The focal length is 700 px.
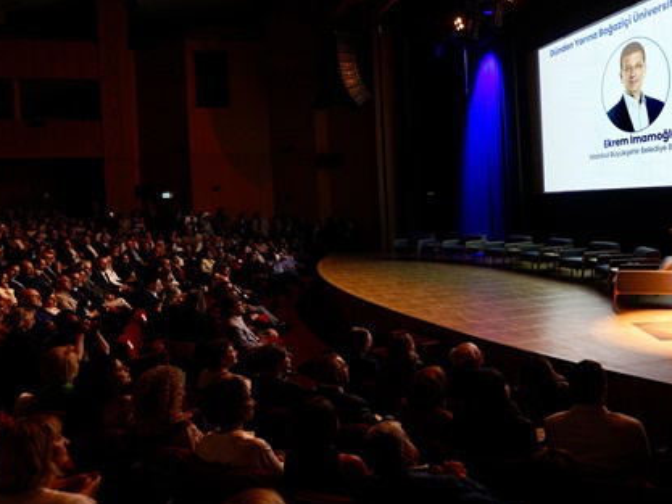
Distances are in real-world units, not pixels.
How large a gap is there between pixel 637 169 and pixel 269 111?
32.5ft

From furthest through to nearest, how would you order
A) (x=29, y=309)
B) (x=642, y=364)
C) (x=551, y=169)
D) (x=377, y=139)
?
(x=377, y=139), (x=551, y=169), (x=29, y=309), (x=642, y=364)

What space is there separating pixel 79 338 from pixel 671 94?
649 centimetres

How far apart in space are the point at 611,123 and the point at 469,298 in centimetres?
343

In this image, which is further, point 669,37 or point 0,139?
point 0,139

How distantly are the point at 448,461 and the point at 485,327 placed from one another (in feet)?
10.8

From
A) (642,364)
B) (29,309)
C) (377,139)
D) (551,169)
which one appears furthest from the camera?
(377,139)

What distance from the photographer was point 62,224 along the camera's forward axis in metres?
13.5

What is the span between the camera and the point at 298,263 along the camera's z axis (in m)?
13.0

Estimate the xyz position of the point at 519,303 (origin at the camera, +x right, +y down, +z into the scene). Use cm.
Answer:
(181, 51, 677)

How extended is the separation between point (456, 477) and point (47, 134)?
15382mm

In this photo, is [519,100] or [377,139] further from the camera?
[377,139]

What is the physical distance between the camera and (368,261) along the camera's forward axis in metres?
12.6

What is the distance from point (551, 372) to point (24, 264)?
6.42 metres

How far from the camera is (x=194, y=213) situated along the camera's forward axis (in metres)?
15.6

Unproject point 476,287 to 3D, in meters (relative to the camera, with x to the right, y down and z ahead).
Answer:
(1.67, 0.42, 8.19)

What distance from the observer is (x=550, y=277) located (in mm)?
9016

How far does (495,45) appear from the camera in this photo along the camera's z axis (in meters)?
11.7

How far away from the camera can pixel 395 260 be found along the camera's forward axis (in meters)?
12.7

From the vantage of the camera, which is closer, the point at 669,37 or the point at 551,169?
the point at 669,37

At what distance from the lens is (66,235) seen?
1176 cm

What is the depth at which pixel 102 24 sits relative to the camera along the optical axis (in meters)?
15.1

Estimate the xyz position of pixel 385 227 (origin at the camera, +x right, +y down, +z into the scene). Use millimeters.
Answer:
(1082, -512, 14805)
